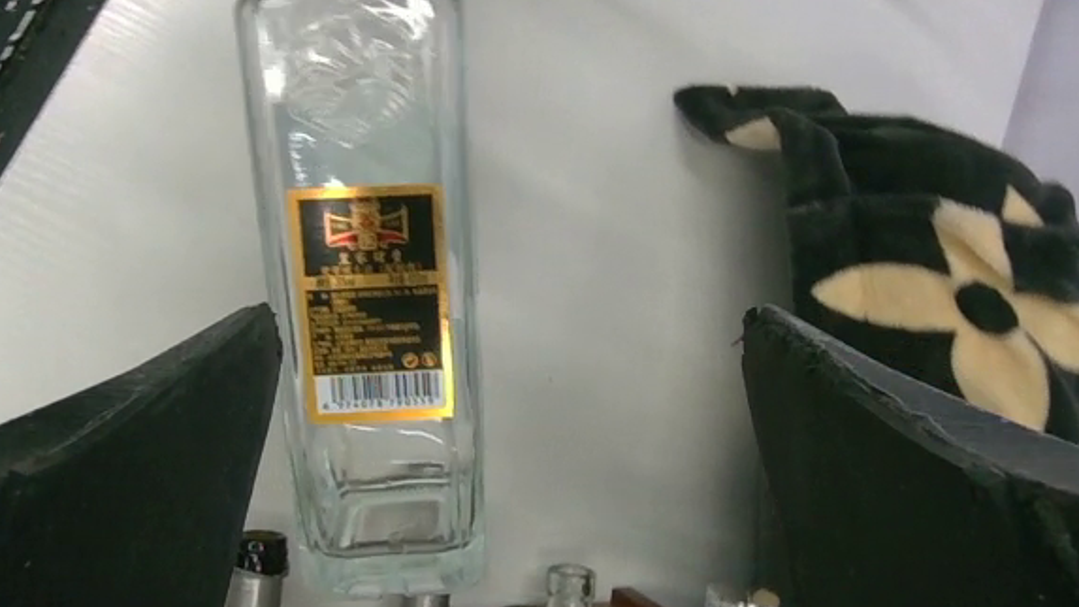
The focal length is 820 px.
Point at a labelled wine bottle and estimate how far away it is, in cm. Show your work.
Location: (353, 10)
Edges: (263, 264), (470, 248)
Span in pixels = √((470 − 263)² + (264 − 248)²) = 208 px
True span ≈ 6.0 cm
Depth = focal length × true span / span in pixels = 820 × 6.0 / 208 = 23.7 cm
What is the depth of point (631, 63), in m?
0.56
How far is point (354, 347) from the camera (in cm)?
23.6
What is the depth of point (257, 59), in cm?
23.1
